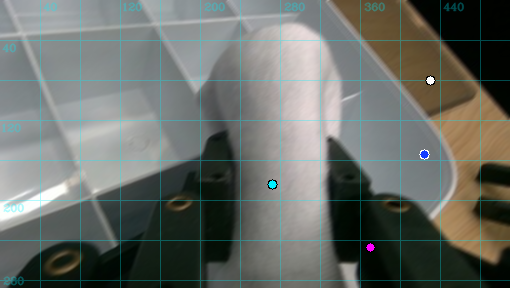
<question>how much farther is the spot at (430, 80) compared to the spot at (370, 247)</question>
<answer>about 34.4 cm</answer>
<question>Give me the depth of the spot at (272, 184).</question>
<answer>about 8.0 cm</answer>
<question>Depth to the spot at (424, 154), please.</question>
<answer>about 19.1 cm</answer>
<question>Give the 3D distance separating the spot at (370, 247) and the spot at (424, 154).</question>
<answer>about 14.7 cm</answer>
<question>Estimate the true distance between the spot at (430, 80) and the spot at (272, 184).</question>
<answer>about 41.7 cm</answer>
